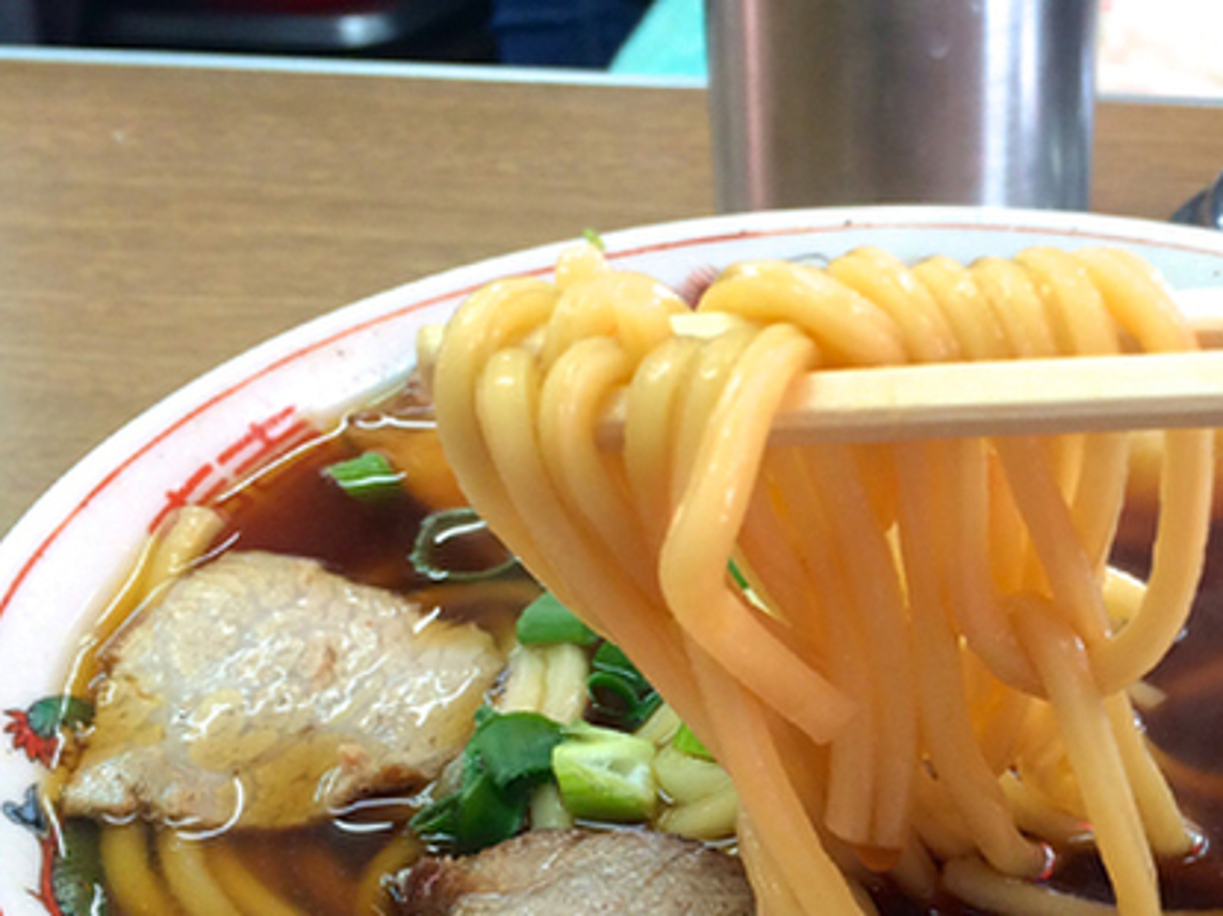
Give the depth of the chopped green onion seen at <493, 781> relative to the camera. (Unit: centimetres) Use a full sentence.
=> The chopped green onion seen at <493, 781> lies at roughly 37.0 cm from the camera.
farther from camera: pixel <228, 181> or pixel <157, 543>? Use a full sentence.
=> Comparing how far pixel <228, 181> and pixel <157, 543> are from the camera, the farther is pixel <228, 181>.
how far is the chopped green onion seen at <493, 781> from pixel <287, 740> in real life
(Unit: centimetres) Use a full sentence.
=> The chopped green onion seen at <493, 781> lies at a distance from pixel <287, 740> of about 3.2 cm.
What's the depth of pixel <287, 740> in this frame in centimetres? Use a full sentence.
=> The distance from the camera to pixel <287, 740> is 38.2 cm.
What distance separates pixel <278, 437> from the camera in centimetres? Use a full sentence.
=> In this image, the depth of pixel <278, 437> is roughly 41.5 cm.
How far is pixel <278, 437> away from pixel <228, 181> in centimetres? Use a full sentence.
=> The Euclidean distance from pixel <278, 437> to pixel <228, 181> measures 14.1 cm.
